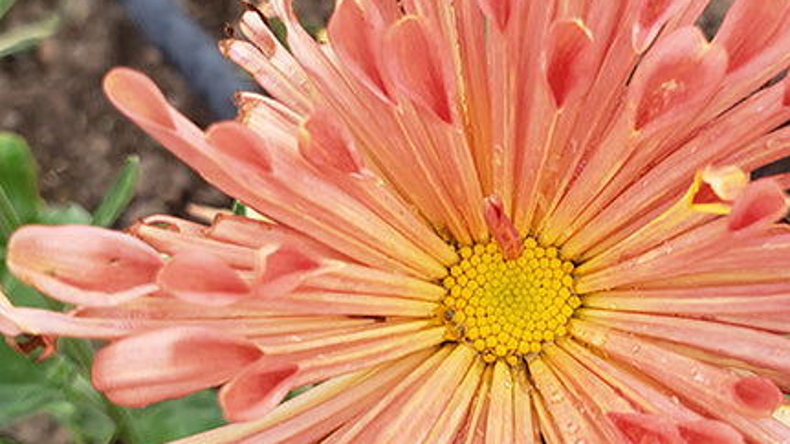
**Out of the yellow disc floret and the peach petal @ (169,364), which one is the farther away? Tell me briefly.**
The farther one is the yellow disc floret.

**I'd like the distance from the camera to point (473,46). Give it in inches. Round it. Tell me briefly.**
I'd estimate 6 in.

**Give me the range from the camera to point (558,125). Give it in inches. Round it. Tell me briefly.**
It's about 6 in away.

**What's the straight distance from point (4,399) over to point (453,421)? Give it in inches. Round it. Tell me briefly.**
They're about 4 in apart.

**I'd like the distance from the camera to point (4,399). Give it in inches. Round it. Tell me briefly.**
Depth: 9 in.

